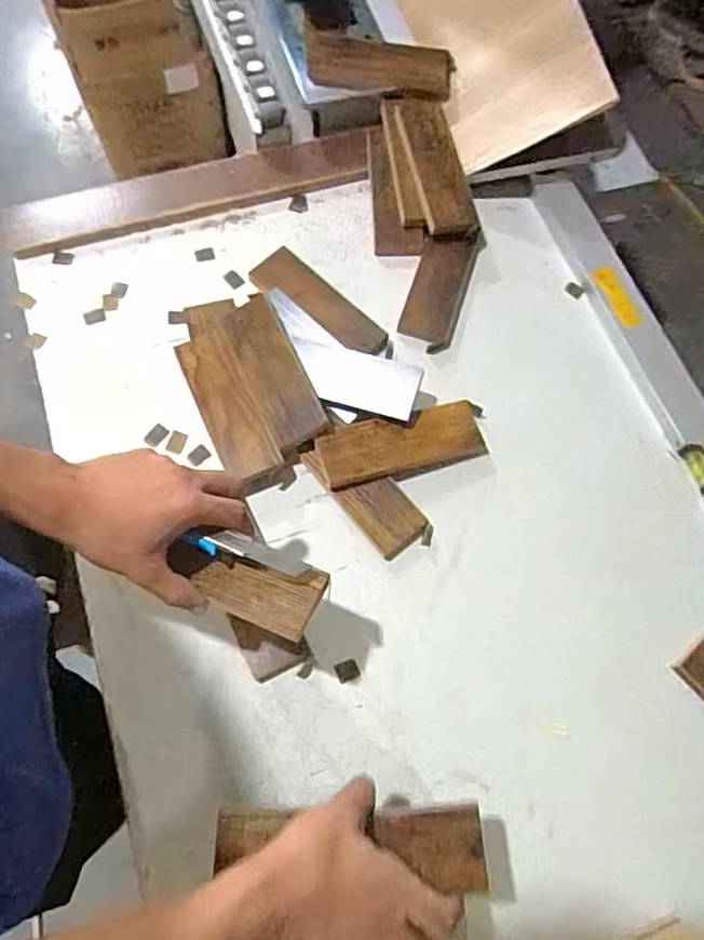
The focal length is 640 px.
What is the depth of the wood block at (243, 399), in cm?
69.5
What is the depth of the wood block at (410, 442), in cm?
68.6
